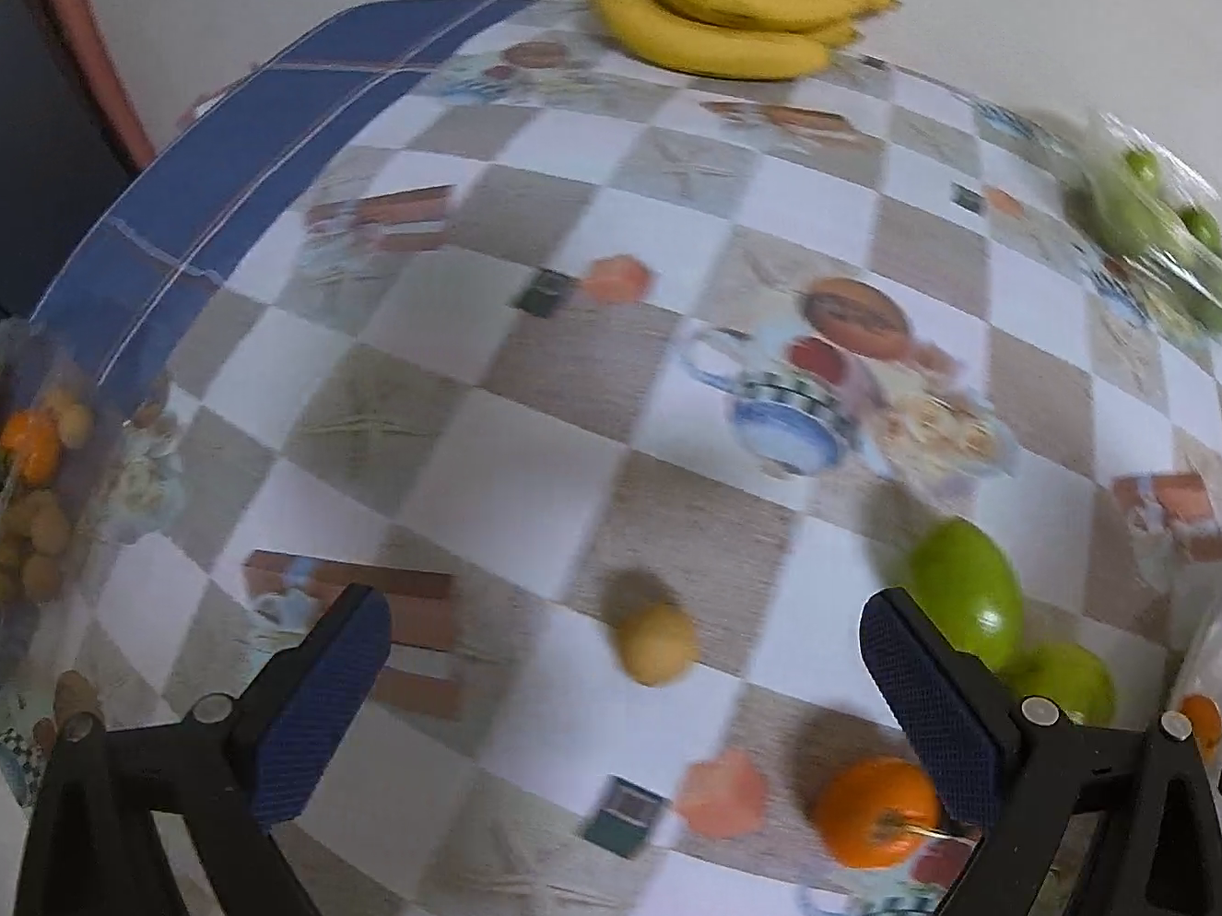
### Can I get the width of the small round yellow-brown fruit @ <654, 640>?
2.3 cm.

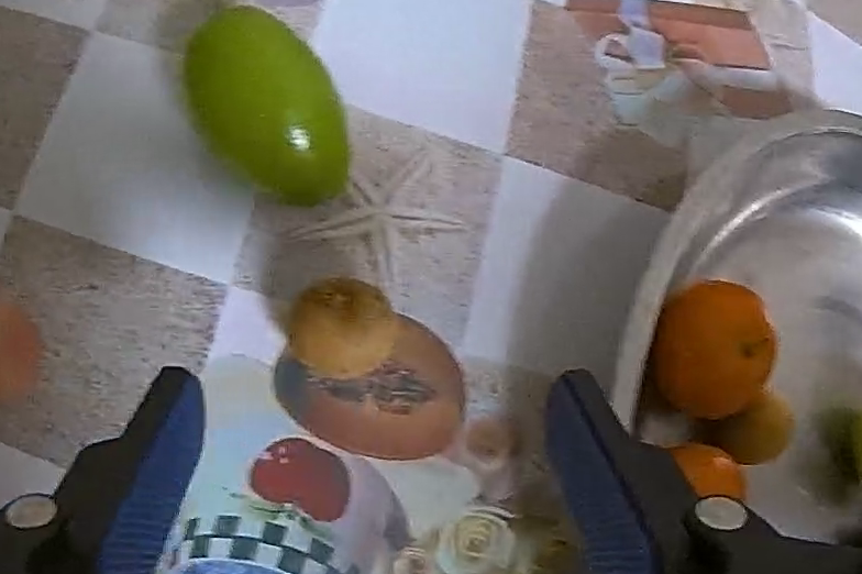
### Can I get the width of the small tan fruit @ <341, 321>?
2.8 cm.

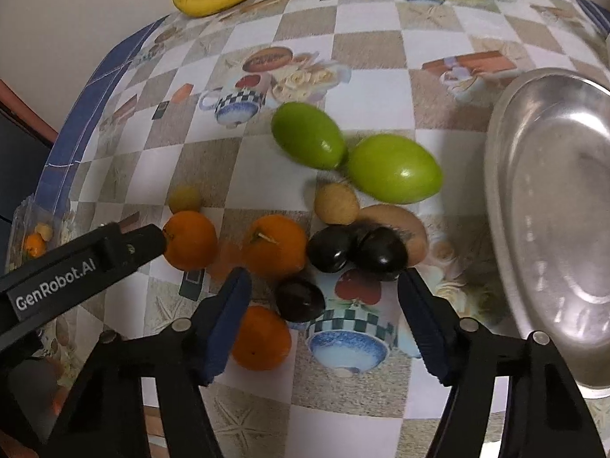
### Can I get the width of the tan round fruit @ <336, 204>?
2.5 cm.

